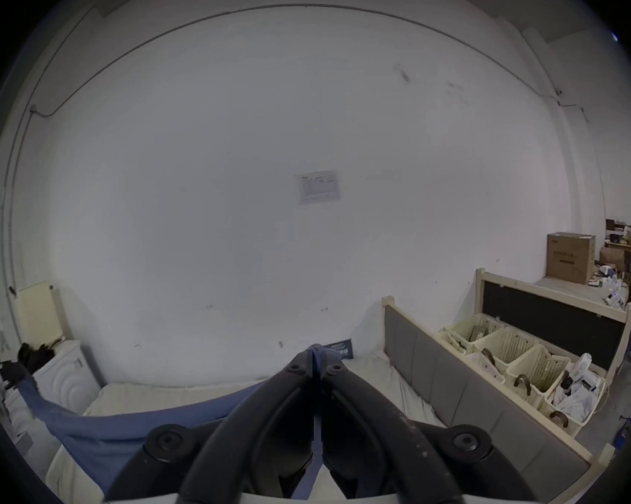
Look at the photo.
From the camera, how far is the spot at pixel (261, 363)? No need to be exact.
Answer: 105 cm
What's the depth to the spot at pixel (286, 271)? No need to be exact.
Answer: 104 cm
What's the camera's distance to the spot at pixel (227, 150)? No need to be exact.
Answer: 95 cm
Determine whether the spot at pixel (394, 131) is located at a distance greater than 300 cm from the camera.
Answer: no
How far off is the spot at pixel (478, 294) from the spot at pixel (394, 131)? No need to be exact.
Answer: 128 cm
How far back from the lens is the spot at pixel (478, 294)? No need to be exact.
Answer: 123 cm
